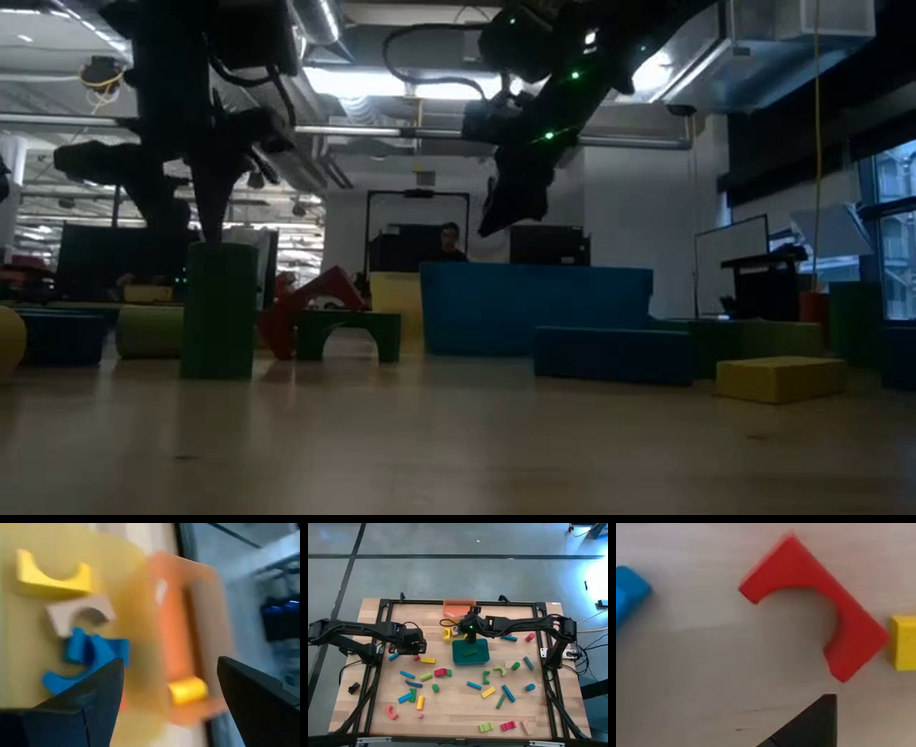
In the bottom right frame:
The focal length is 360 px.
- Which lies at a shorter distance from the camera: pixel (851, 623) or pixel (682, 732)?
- Should be pixel (851, 623).
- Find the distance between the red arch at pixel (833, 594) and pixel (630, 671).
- About 0.107 metres apart.
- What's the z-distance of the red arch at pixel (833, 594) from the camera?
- It's about 0.141 metres away.
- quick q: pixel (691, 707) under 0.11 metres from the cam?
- no
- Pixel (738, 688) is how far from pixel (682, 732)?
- Somewhere around 0.039 metres.
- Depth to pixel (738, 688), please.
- Looks like 0.189 metres.
